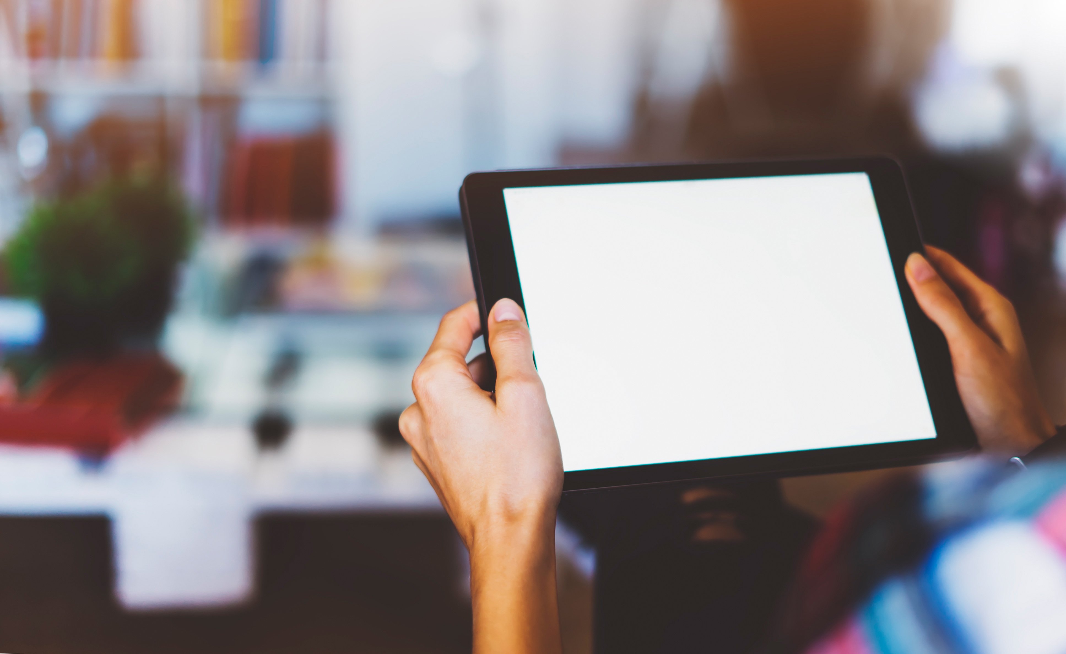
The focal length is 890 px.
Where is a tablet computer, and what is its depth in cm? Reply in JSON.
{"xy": [720, 315], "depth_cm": 43.9}
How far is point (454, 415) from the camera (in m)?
0.424
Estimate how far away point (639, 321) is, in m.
0.427
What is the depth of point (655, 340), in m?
0.428
